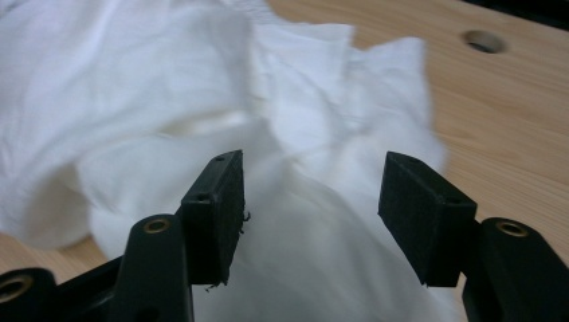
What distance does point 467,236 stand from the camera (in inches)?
2.82

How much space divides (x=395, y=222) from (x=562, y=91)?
322 millimetres

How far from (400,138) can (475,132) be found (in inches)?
3.09

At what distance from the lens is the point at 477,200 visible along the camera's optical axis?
0.219 metres

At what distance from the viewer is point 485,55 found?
32.4cm

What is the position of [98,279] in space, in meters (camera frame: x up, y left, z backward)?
(-0.026, 0.040, -0.063)

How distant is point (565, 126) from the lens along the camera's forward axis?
258 mm

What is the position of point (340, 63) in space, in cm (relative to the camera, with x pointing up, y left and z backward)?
(9.5, -5.5, -28.7)

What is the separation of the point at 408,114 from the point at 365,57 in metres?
0.088

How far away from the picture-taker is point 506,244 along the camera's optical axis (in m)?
0.063

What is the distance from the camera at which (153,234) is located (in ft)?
0.216

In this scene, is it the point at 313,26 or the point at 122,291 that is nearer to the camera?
the point at 122,291

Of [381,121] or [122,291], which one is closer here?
[122,291]

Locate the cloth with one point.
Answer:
(203, 87)

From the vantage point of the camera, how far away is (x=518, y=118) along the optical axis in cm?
26.5

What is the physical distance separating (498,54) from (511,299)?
1.216ft

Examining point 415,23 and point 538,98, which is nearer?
point 538,98

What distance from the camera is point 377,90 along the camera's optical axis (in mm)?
267
